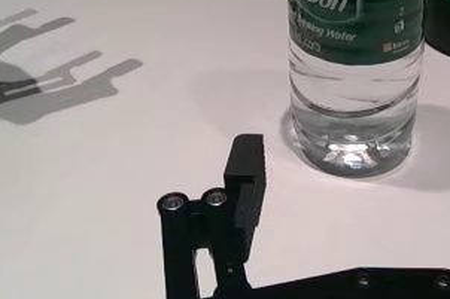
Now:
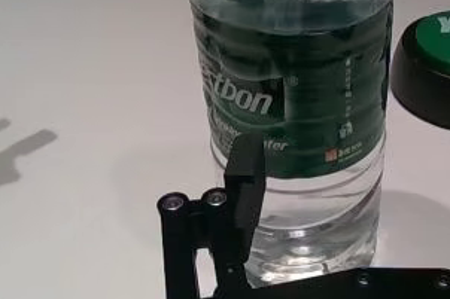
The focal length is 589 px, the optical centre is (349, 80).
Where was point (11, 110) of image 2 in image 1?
[101, 44]
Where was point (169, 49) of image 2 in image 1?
[225, 0]
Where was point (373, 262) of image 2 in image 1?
[409, 154]
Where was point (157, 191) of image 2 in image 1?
[230, 103]
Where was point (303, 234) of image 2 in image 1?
[360, 117]
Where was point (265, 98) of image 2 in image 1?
out of view
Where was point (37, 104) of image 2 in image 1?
[121, 40]
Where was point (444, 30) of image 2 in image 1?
out of view
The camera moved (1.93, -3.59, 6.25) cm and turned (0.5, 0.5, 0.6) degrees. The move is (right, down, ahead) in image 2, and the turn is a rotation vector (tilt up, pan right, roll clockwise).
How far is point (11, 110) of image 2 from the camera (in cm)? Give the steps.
Same point in image 1: (101, 44)
Lens distortion: small
Corrected for the turn = (101, 44) rotated by (-0.5, -0.5, -0.6) degrees = (95, 52)
Disparity in x = 95 - 11 = 84 px
Pixels from centre = 95 - 349 = -254 px
Depth = (focal length * move right - pixels from centre * move ahead) / disparity = (589 * 1.93 - (-254) * 6.25) / 84 = (1136.77 - (-1587.5)) / 84 = 2724.27 / 84 = 32.4 cm
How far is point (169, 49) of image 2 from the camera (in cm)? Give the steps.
Same point in image 1: (225, 0)
Lens distortion: small
Corrected for the turn = (225, 0) rotated by (-0.5, -0.5, -0.6) degrees = (219, 6)
Disparity in x = 219 - 169 = 50 px
Pixels from centre = 219 - 349 = -130 px
Depth = (focal length * move right - pixels from centre * move ahead) / disparity = (589 * 1.93 - (-130) * 6.25) / 50 = (1136.77 - (-812.5)) / 50 = 1949.27 / 50 = 39.0 cm
